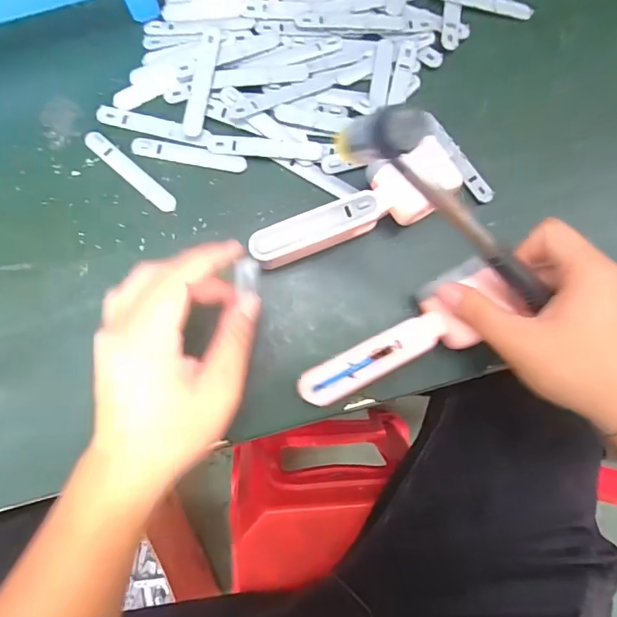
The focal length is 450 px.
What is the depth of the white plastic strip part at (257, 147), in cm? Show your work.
Edges: (207, 142), (321, 153)
Physical size ≈ 9.5 cm
Size in pixels = √((321 − 207)² + (153 − 142)²) = 115 px
Depth = focal length × physical size ÷ size in pixels = 450 × 9.5 ÷ 115 = 37.2 cm
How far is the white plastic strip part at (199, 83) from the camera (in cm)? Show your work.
Edges: (212, 29), (189, 137)
Physical size ≈ 9.2 cm
Size in pixels = √((212 − 189)² + (137 − 29)²) = 110 px
Depth = focal length × physical size ÷ size in pixels = 450 × 9.2 ÷ 110 = 37.6 cm
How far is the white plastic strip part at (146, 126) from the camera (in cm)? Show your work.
Edges: (96, 113), (208, 139)
Physical size ≈ 9.6 cm
Size in pixels = √((208 − 96)² + (139 − 113)²) = 115 px
Depth = focal length × physical size ÷ size in pixels = 450 × 9.6 ÷ 115 = 37.6 cm
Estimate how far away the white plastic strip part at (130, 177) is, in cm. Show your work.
Edges: (86, 134), (175, 211)
Physical size ≈ 9.7 cm
Size in pixels = √((175 − 86)² + (211 − 134)²) = 118 px
Depth = focal length × physical size ÷ size in pixels = 450 × 9.7 ÷ 118 = 37.0 cm
